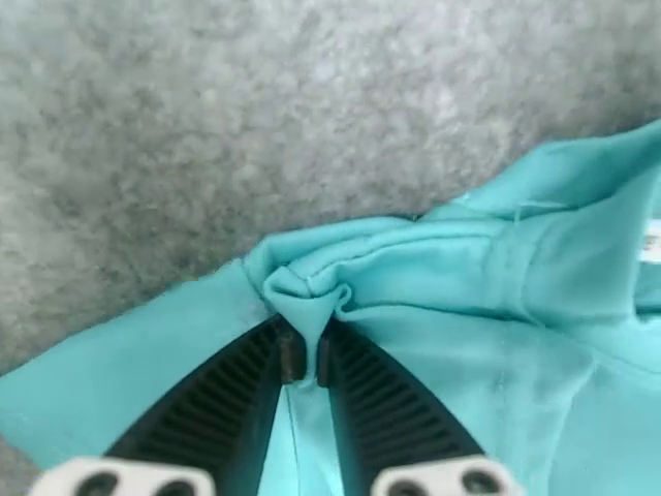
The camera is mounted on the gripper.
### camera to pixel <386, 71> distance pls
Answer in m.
0.112 meters.

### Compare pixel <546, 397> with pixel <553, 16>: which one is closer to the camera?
Pixel <553, 16>.

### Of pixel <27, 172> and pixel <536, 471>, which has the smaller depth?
Pixel <27, 172>.

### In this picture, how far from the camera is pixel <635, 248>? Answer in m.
0.113 meters.

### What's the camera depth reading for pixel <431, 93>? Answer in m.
0.115 meters.

